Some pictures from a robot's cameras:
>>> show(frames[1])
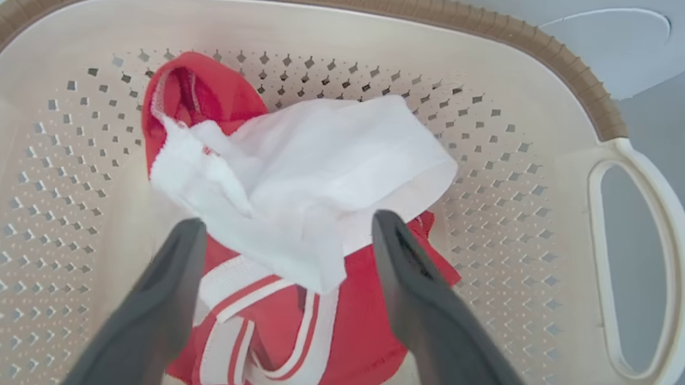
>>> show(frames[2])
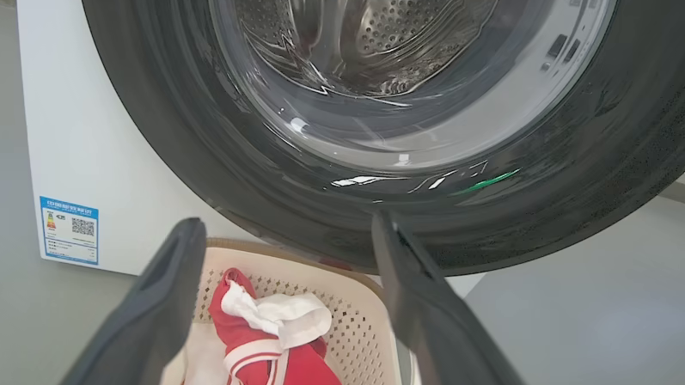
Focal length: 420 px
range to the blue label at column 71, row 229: 0.475 m
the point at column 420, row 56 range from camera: 0.406 m
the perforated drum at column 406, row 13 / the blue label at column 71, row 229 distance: 0.448 m
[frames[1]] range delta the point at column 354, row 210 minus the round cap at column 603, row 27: -0.105 m
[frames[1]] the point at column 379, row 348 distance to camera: 0.210 m
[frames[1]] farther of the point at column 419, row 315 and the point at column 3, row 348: The point at column 3, row 348
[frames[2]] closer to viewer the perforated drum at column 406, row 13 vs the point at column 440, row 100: The perforated drum at column 406, row 13
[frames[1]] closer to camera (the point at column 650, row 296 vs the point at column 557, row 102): The point at column 557, row 102
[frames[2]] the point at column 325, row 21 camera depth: 0.374 m
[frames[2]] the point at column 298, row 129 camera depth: 0.400 m
